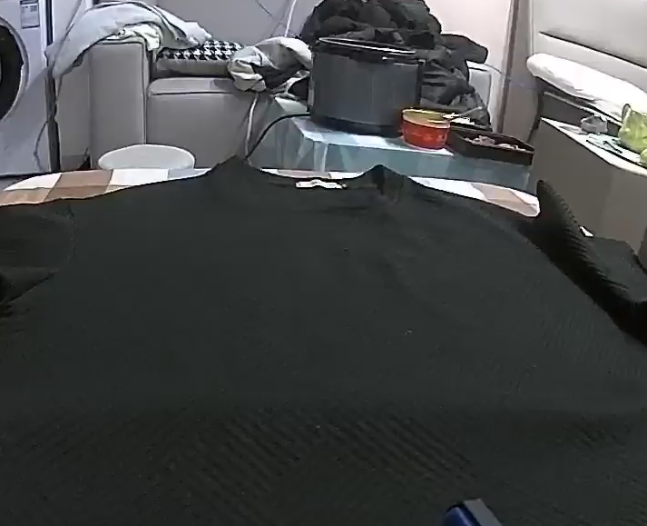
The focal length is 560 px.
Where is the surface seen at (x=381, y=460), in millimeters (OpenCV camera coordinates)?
(35, 108, 302)

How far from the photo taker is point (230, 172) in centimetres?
75.0

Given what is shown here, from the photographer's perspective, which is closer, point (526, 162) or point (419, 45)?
point (526, 162)

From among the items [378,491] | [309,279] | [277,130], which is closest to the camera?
[378,491]

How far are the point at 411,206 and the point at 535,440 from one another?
434 millimetres

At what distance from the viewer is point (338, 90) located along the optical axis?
63.69 inches

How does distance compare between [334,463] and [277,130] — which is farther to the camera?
[277,130]

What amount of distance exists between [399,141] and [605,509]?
1435 mm

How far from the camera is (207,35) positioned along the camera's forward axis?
226.5 cm

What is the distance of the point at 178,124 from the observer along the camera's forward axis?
7.130 ft

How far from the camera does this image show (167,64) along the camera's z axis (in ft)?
7.13

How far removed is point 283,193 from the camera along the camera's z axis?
703mm

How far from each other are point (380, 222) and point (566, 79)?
8.806 ft

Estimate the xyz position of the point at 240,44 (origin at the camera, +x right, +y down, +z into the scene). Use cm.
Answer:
(-35.1, -104.4, 251.6)

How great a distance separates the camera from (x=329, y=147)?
4.911ft

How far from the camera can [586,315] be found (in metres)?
0.50

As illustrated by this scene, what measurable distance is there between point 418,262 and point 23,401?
389mm

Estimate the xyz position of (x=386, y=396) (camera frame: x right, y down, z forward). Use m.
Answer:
(0.042, 0.085, 0.358)

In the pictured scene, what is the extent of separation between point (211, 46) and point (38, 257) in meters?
2.02

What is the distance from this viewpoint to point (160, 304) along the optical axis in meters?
0.43

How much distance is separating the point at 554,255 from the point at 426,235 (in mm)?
170

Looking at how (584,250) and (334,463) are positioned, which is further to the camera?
(584,250)

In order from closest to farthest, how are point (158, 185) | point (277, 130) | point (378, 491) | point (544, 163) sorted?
1. point (378, 491)
2. point (158, 185)
3. point (544, 163)
4. point (277, 130)
